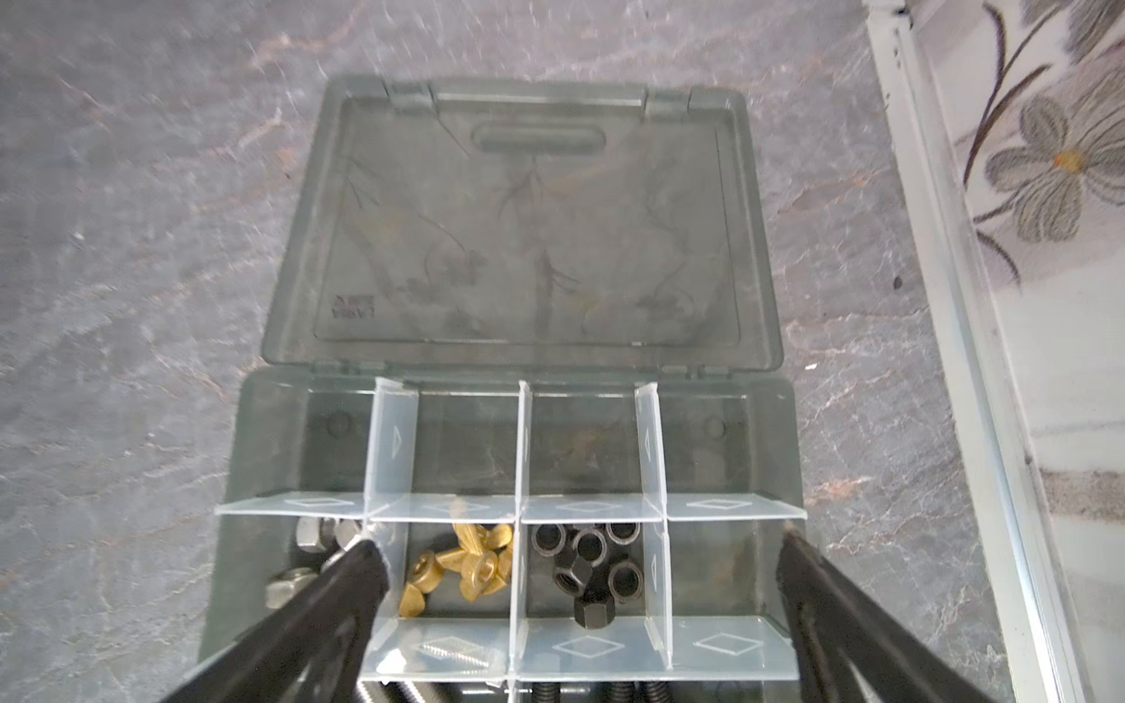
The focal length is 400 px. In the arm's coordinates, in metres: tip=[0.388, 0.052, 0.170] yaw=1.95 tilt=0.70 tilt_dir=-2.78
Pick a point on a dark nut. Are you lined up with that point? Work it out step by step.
Dark nut: pixel (572, 567)
Going straight down, the gripper lands at: (575, 500)
Gap right in the picture ≈ -0.002 m
Gap up in the picture ≈ -0.035 m
Picture right, in the arm's axes = (cos(yaw), sin(yaw)) = (cos(1.95), sin(1.95)) = (-0.370, 0.929)
Picture up, in the arm's axes = (-sin(yaw), cos(yaw)) = (-0.929, -0.370)
Move = gap right × picture right + gap up × picture up = -0.002 × (-0.370, 0.929) + (-0.035) × (-0.929, -0.370) = (0.033, 0.011) m
Goal = tip + move = (0.388, 0.052) + (0.033, 0.011) = (0.421, 0.063) m
Distance to move = √(0.033² + 0.011²) = 0.035 m
Lined up (within 0.02 m)? 0.035 ≥ 0.02, so no
